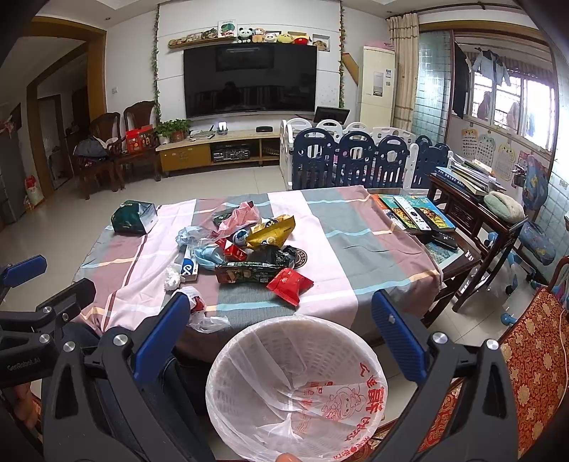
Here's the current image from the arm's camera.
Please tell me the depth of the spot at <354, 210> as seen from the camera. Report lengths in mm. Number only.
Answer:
728
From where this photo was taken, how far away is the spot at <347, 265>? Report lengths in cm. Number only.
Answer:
50.6
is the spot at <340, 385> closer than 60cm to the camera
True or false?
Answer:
true
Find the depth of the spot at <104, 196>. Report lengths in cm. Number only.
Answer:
203.9
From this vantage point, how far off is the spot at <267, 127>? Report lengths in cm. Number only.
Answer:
253.1
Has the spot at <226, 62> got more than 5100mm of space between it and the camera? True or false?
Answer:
false
